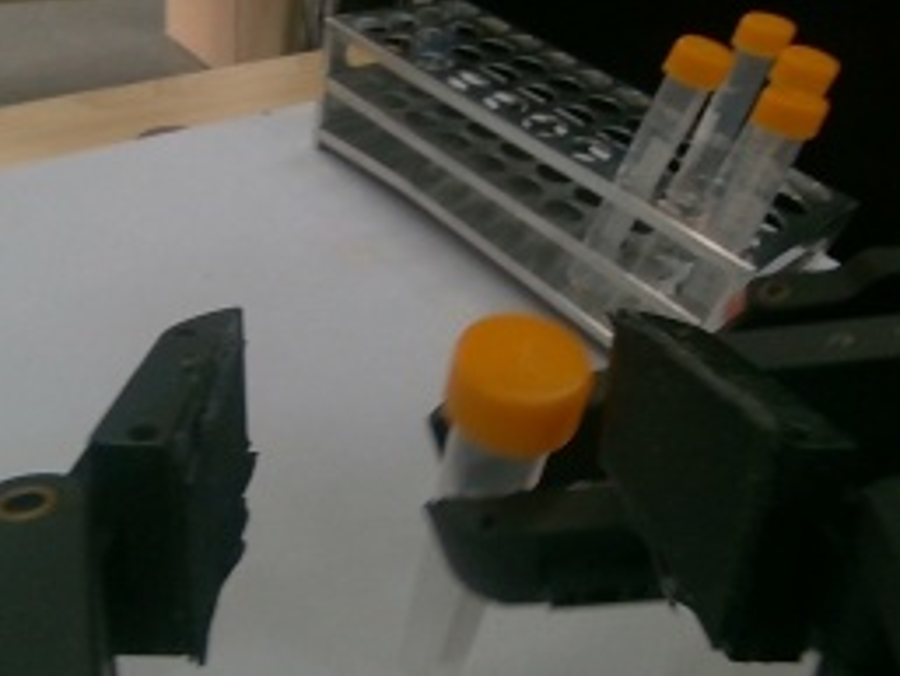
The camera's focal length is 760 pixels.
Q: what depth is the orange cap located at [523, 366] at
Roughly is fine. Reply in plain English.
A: From where the picture was taken, the orange cap located at [523, 366] is about 4 inches away.
